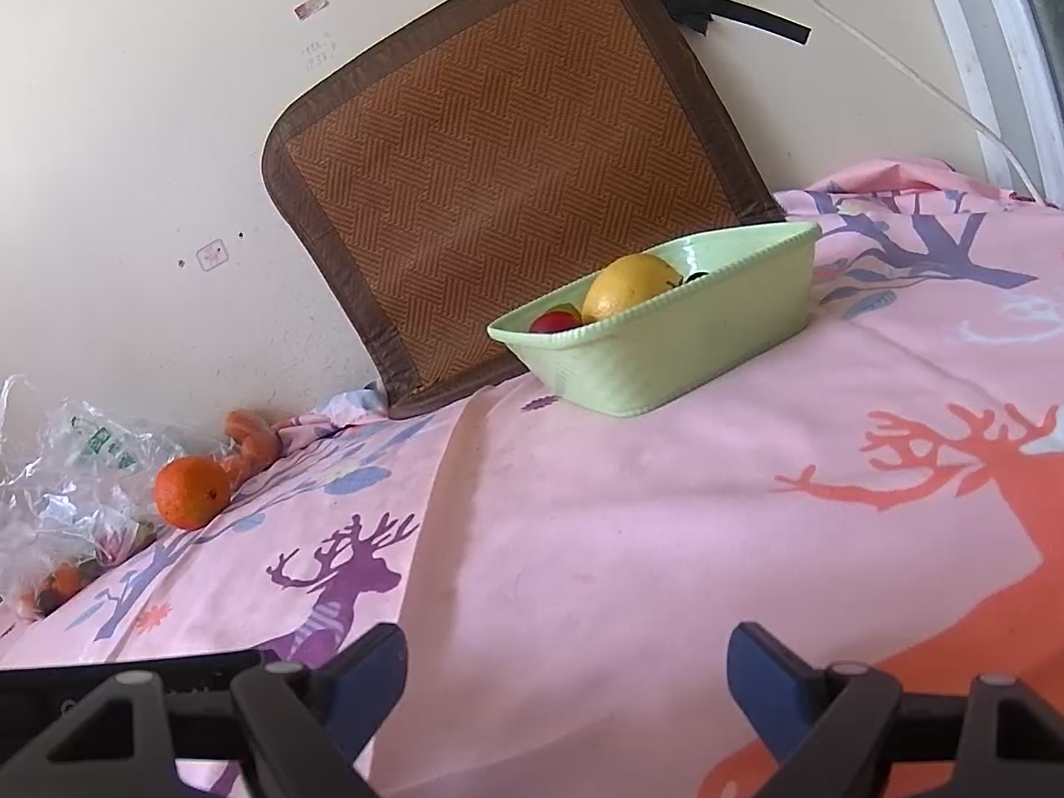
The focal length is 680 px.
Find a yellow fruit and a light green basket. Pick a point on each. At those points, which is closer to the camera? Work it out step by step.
Yellow fruit: at (632, 281), depth ≈ 35.9 cm
Light green basket: at (627, 363), depth ≈ 31.6 cm
Compare the depths: 31.6 < 35.9
Closer: light green basket
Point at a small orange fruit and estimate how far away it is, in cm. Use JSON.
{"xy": [192, 487], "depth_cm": 49.4}
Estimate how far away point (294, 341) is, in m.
0.630
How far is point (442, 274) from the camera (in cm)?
58.3
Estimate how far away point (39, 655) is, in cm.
40.8
